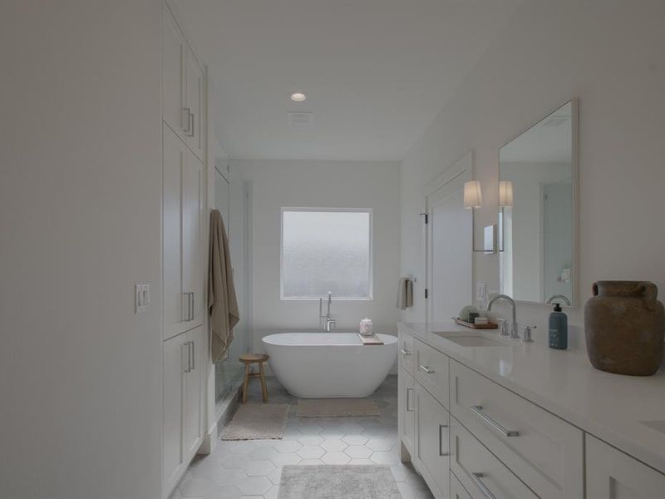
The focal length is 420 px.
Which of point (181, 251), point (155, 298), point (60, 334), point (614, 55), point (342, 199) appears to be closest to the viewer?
point (60, 334)

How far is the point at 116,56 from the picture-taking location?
4.92ft

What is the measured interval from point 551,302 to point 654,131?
0.83 m

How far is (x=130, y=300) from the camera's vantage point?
1.65m

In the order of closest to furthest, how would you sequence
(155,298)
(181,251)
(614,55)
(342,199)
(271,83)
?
(614,55)
(155,298)
(181,251)
(271,83)
(342,199)

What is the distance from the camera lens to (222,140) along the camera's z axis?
13.8ft

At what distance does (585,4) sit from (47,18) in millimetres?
1869

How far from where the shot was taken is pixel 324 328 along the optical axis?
492cm

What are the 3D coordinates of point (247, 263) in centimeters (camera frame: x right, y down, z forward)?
(-99, 16, 486)

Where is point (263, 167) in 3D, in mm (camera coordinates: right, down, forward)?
(-825, -982, 5005)

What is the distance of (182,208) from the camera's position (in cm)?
233

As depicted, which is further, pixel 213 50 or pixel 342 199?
pixel 342 199

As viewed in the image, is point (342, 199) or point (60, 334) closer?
point (60, 334)

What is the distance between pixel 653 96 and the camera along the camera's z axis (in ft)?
4.38

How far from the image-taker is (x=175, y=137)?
2.22 m

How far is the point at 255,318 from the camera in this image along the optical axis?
490 cm

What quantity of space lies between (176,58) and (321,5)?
0.81 meters

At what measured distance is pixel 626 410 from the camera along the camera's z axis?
38.0 inches

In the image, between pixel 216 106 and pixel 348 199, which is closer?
pixel 216 106

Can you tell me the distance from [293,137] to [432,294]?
6.69 ft

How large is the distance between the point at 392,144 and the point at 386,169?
0.73 meters

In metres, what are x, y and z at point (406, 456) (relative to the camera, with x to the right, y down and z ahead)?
(0.48, 1.34, 2.74)

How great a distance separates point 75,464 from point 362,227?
4.21 metres
